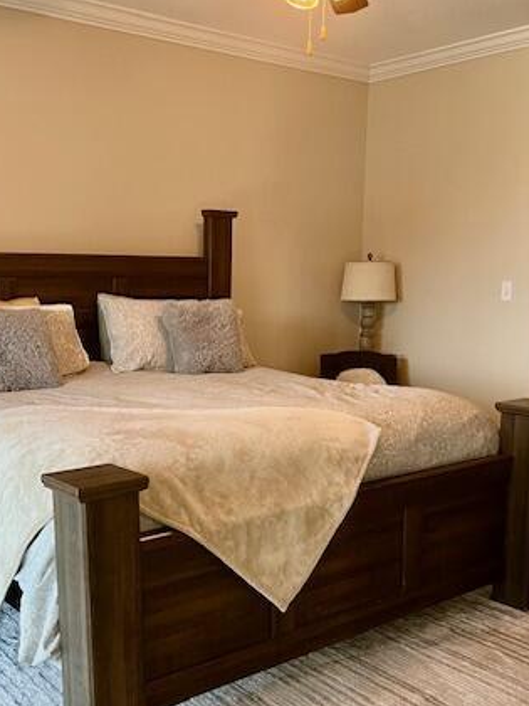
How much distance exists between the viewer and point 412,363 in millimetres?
5383

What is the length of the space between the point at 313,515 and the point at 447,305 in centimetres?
302

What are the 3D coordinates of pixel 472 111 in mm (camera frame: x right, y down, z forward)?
(1266, -1457, 4929)

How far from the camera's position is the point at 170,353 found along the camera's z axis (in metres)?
4.03

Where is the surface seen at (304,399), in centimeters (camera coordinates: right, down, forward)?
(16, 19, 316)

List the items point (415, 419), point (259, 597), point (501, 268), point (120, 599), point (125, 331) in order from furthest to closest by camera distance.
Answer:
point (501, 268), point (125, 331), point (415, 419), point (259, 597), point (120, 599)

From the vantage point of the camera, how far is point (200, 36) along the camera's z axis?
4613 millimetres

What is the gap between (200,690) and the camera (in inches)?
86.6

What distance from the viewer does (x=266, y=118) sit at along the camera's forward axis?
5038 mm

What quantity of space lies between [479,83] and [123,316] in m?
2.60

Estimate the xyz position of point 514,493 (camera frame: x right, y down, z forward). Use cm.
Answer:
(98, 55, 305)

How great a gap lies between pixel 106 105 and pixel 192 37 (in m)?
0.68

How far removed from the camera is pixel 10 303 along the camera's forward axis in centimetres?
385

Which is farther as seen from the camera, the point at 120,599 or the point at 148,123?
the point at 148,123

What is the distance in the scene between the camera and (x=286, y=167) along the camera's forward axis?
517cm

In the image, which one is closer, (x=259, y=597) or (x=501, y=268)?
(x=259, y=597)

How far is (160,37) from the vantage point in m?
4.50

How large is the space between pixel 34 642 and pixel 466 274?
374cm

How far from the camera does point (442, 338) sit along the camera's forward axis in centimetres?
516

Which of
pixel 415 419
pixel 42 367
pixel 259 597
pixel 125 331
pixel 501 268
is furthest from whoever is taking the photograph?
pixel 501 268

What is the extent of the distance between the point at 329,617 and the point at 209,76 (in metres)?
3.37

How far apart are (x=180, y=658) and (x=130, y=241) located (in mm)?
2817
